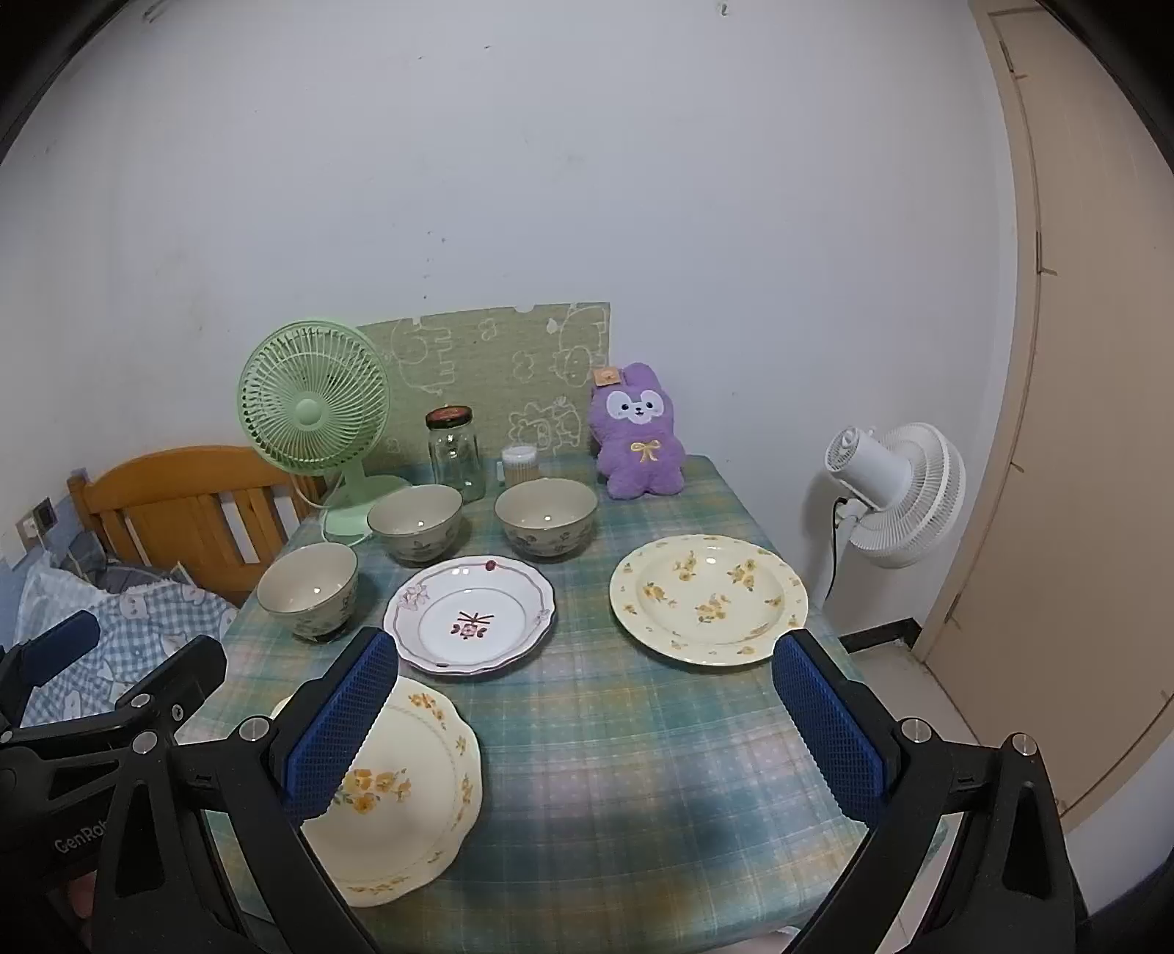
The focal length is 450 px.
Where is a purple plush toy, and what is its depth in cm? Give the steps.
Position in the image: (629, 415)
Endpoints: (596, 439), (672, 424)
Span in pixels = sqrt((672 - 596)^2 + (439 - 424)^2) = 77 px
Actual span ≈ 12.0 cm
Depth = focal length * actual span / span in pixels = 450 * 12.0 / 77 = 70.1 cm
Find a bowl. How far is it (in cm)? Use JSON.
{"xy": [544, 501], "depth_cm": 58.1}
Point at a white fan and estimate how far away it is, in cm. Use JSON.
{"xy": [907, 478], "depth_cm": 65.4}
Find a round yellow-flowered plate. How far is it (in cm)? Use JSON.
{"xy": [706, 601], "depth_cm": 46.4}
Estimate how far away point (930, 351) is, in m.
0.746
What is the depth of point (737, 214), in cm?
61.6
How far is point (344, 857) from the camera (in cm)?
21.2
